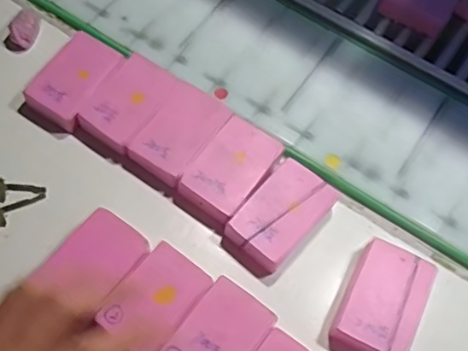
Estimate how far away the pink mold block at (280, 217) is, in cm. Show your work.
Endpoints: (317, 175), (239, 262)
Actual span ~ 7.9 cm
Apparent span = sqrt((317 - 239)**2 + (262 - 175)**2) = 117 px
Focal length ~ 530 px
Distance from the camera = focal length * actual span / apparent span = 530 * 7.9 / 117 = 35.8 cm
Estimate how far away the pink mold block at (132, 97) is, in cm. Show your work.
Endpoints: (155, 64), (95, 138)
Actual span ~ 7.0 cm
Apparent span = sqrt((155 - 95)**2 + (138 - 64)**2) = 95 px
Distance from the camera = focal length * actual span / apparent span = 530 * 7.0 / 95 = 39.1 cm
